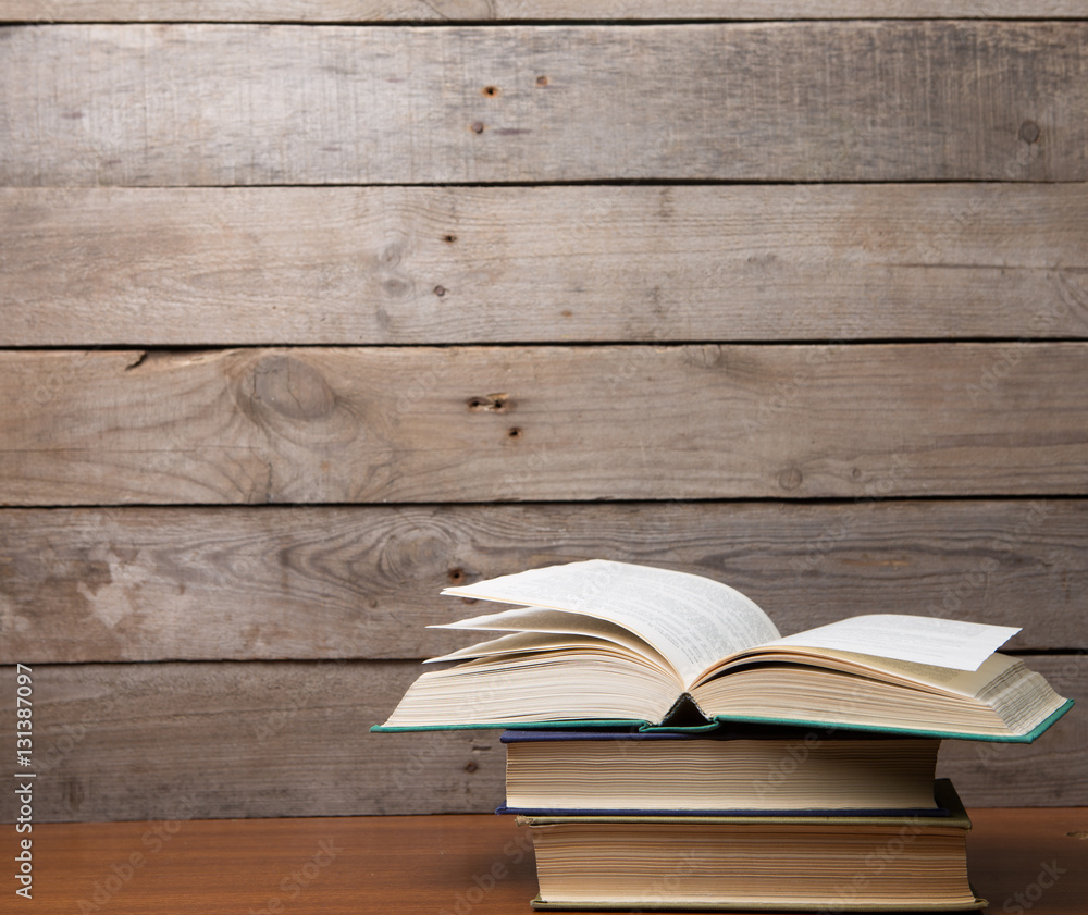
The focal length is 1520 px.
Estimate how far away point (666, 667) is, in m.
0.633
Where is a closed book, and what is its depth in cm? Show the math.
Pixel: (757, 861)
Endpoints: (539, 861), (966, 864)
Apparent span = √((966 − 539)² + (864 − 861)²) = 427 px
Actual span ≈ 17.8 cm
Depth = focal length × actual span ÷ apparent span = 1520 × 17.8 ÷ 427 = 63.4 cm
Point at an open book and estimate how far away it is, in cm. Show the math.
Pixel: (716, 663)
Endpoints: (444, 657), (1070, 701)
Apparent span = √((1070 − 444)² + (701 − 657)²) = 628 px
Actual span ≈ 26.5 cm
Depth = focal length × actual span ÷ apparent span = 1520 × 26.5 ÷ 628 = 64.1 cm
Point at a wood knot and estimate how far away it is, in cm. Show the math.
Pixel: (292, 387)
Endpoints: (254, 369), (334, 408)
Apparent span = √((334 − 254)² + (408 − 369)²) = 89 px
Actual span ≈ 5.1 cm
Depth = focal length × actual span ÷ apparent span = 1520 × 5.1 ÷ 89 = 87.1 cm
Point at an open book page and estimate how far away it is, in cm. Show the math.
Pixel: (641, 608)
Endpoints: (445, 589), (778, 634)
Apparent span = √((778 − 445)² + (634 − 589)²) = 336 px
Actual span ≈ 15.0 cm
Depth = focal length × actual span ÷ apparent span = 1520 × 15.0 ÷ 336 = 67.9 cm
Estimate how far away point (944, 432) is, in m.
0.855
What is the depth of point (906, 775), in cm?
62.6
